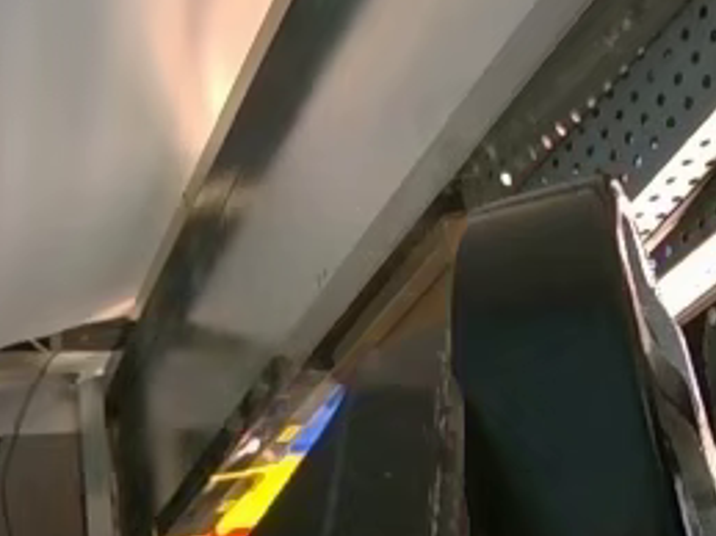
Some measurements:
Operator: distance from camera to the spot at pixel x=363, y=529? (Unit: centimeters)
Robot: Roughly 6.9 cm from the viewpoint.
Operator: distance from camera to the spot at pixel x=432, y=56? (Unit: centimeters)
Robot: Roughly 81.1 cm from the viewpoint.
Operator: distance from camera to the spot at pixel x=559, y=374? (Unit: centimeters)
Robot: Roughly 8.9 cm from the viewpoint.
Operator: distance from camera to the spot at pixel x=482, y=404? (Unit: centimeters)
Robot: Roughly 9.0 cm from the viewpoint.
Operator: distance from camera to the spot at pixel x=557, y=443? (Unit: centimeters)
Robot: Roughly 8.6 cm from the viewpoint.
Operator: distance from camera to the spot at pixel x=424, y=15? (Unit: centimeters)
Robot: Roughly 81.2 cm from the viewpoint.
